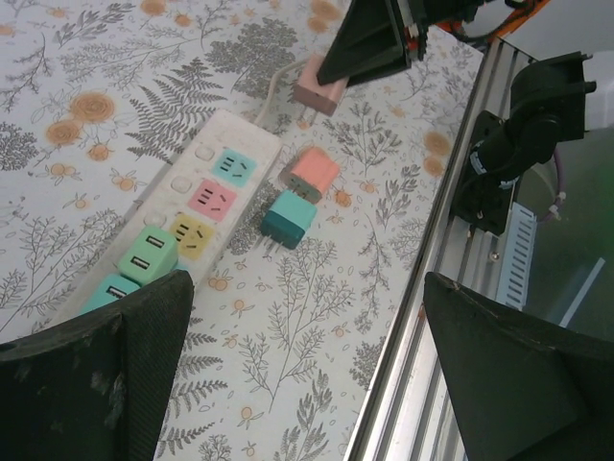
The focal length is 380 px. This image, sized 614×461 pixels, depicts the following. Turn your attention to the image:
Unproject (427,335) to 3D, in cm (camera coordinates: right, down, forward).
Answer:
(12.4, 10.5, 37.6)

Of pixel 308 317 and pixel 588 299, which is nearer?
pixel 308 317

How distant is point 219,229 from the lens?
0.330 m

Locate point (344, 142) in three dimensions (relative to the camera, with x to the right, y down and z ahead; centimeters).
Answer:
(5.0, -10.7, 45.4)

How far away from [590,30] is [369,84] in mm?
398

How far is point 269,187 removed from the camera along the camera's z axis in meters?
0.398

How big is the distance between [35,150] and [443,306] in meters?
0.385

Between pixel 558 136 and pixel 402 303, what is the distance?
0.763ft

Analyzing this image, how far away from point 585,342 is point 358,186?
0.362 meters

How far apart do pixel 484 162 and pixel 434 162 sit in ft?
0.198

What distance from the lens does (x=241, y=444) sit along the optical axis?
0.291 metres

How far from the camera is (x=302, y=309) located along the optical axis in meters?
0.351

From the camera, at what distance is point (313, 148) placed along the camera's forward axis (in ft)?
1.321

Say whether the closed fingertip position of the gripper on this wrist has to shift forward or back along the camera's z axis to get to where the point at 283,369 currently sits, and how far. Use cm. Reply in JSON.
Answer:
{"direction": "forward", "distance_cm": 17.4}

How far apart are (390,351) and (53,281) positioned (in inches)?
11.91

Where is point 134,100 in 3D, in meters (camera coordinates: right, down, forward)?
(-0.181, -0.140, 0.401)

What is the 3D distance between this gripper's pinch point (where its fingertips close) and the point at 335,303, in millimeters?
221

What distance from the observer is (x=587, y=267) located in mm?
475

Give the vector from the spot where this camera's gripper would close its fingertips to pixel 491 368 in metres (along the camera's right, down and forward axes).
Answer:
(0.045, 0.015, -0.057)

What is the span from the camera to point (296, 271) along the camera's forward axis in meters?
0.366

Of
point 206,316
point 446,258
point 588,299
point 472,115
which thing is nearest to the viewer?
point 206,316

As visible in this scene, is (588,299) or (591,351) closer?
(591,351)

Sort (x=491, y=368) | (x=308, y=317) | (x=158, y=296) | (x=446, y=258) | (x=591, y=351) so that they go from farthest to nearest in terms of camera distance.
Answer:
(x=446, y=258) > (x=308, y=317) > (x=158, y=296) > (x=491, y=368) > (x=591, y=351)

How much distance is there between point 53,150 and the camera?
352 mm

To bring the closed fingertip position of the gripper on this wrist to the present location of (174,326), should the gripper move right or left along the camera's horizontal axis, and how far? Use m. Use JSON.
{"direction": "left", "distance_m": 0.046}

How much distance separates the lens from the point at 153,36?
0.447 metres

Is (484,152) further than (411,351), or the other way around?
(484,152)
